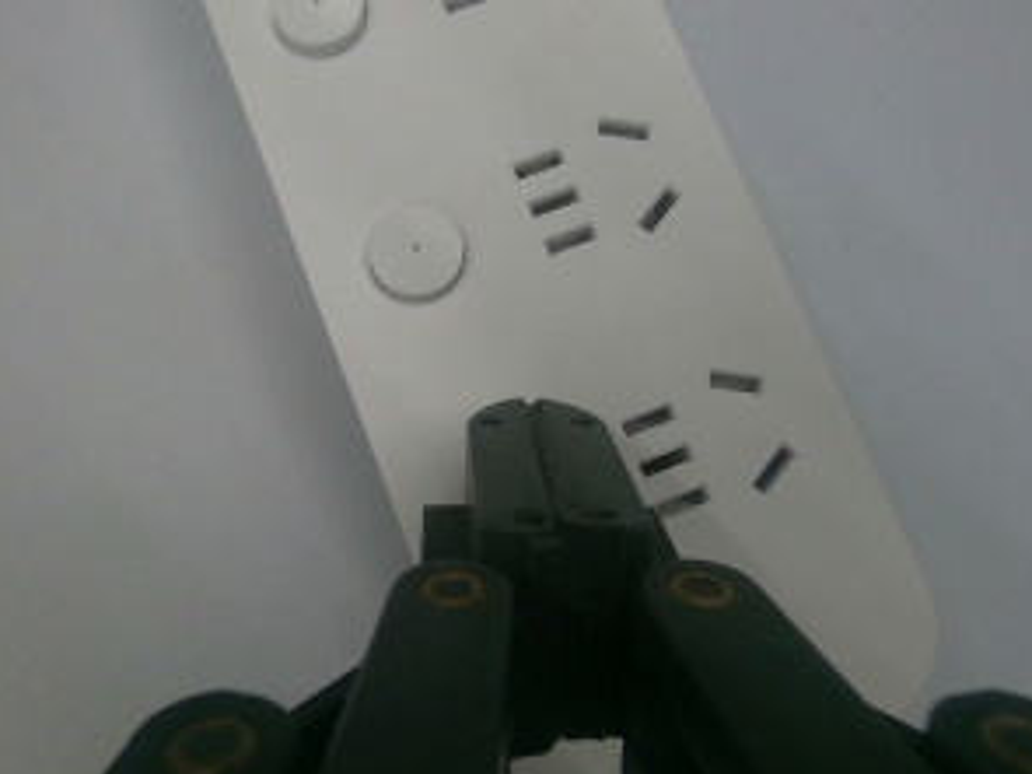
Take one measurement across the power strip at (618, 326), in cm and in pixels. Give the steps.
Actual size ≈ 6.5 cm
Edges: (372, 437), (774, 257)
Size in pixels = √((774 − 372)² + (437 − 257)²) = 440 px
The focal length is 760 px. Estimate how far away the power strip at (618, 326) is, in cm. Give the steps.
Distance = focal length × actual size ÷ size in pixels = 760 × 6.5 ÷ 440 = 11.2 cm
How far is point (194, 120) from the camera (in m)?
0.15
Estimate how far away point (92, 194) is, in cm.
14.6
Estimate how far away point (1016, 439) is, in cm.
14.1
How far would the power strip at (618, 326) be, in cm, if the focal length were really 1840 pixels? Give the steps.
Distance = focal length × actual size ÷ size in pixels = 1840 × 6.5 ÷ 440 = 27.2 cm
